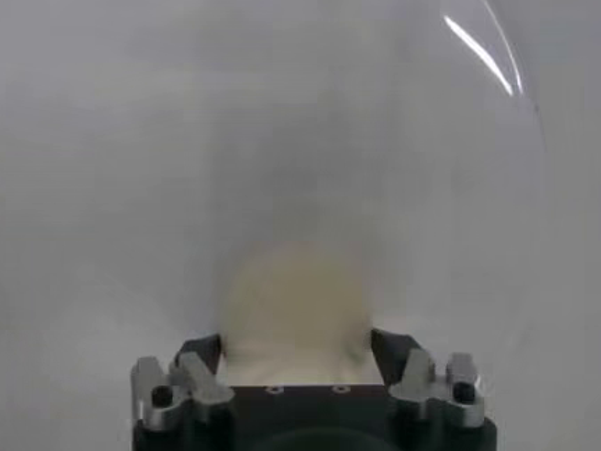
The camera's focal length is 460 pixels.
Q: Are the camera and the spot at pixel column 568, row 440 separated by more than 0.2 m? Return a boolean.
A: True
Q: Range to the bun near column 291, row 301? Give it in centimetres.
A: 23.1 cm from the camera.
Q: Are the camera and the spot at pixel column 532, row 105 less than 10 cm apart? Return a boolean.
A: False
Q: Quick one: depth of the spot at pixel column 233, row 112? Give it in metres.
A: 0.223 m.
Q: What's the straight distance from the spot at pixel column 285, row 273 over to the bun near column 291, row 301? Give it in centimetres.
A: The distance is about 1.4 cm.
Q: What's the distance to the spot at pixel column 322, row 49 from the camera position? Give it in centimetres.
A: Depth: 23.1 cm.
